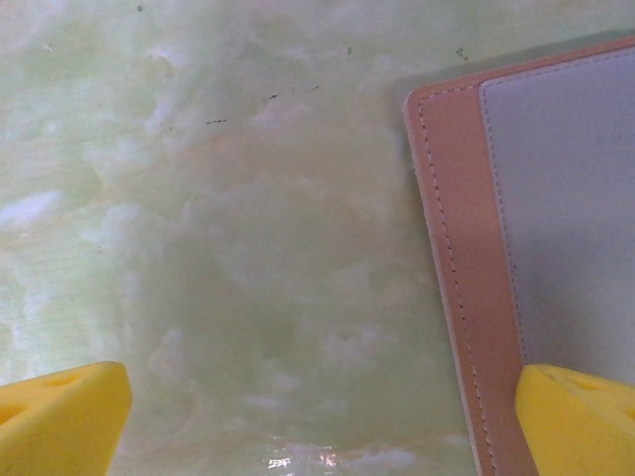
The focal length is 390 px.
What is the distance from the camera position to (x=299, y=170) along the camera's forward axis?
0.105 metres

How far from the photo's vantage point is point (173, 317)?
108mm

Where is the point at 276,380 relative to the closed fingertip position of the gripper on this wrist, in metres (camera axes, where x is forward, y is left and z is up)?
(0.010, 0.012, -0.009)

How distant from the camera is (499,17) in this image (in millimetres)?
99

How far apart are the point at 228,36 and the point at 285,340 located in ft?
0.279

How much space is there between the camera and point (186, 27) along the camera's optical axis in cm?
10.8

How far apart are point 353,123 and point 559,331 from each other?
0.074 meters

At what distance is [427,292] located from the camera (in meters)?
0.101

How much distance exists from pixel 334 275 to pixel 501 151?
52 millimetres

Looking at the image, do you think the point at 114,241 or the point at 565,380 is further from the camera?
the point at 114,241

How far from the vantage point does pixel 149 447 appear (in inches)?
4.29

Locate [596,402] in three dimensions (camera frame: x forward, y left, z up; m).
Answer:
(0.071, -0.051, -0.030)

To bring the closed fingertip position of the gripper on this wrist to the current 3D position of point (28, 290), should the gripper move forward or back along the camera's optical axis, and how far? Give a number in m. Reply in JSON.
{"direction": "forward", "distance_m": 0.018}

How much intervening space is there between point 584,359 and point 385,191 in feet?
0.211

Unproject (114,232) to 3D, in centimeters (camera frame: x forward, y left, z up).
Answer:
(11.0, 5.8, 0.1)

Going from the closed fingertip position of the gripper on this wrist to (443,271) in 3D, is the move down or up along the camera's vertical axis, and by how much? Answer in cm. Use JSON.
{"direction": "up", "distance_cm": 2.1}

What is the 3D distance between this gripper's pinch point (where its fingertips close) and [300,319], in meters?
0.013

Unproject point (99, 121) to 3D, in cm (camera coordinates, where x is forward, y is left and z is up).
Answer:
(11.1, 6.3, 3.3)

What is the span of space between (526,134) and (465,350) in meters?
0.056

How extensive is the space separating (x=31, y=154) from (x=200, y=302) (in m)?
0.068

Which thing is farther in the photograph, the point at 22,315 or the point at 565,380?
the point at 22,315

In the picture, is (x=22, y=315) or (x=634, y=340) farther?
(x=22, y=315)

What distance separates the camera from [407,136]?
3.99 inches

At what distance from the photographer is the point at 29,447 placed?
6.4 centimetres

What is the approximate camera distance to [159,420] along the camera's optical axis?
0.109 meters
